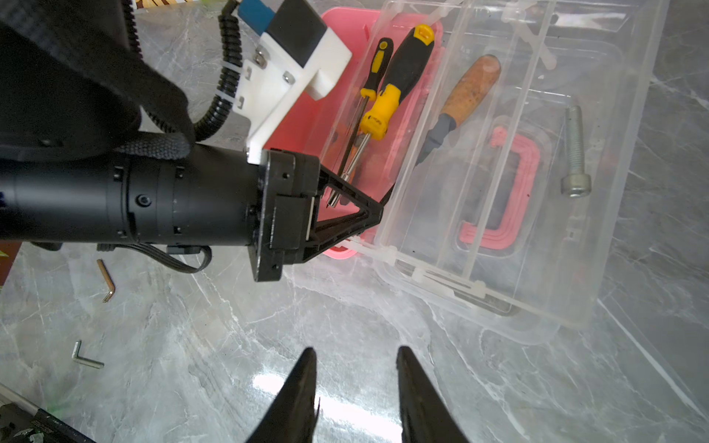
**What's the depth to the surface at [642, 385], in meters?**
It's roughly 0.217 m from the lens.

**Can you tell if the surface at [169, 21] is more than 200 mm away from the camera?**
yes

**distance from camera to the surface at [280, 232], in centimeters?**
12.9 cm from the camera.

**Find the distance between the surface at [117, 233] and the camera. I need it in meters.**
Around 0.120 m.

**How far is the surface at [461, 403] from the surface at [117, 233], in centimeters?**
Roughly 30.2 cm in a straight line.

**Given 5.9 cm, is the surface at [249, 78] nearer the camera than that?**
no

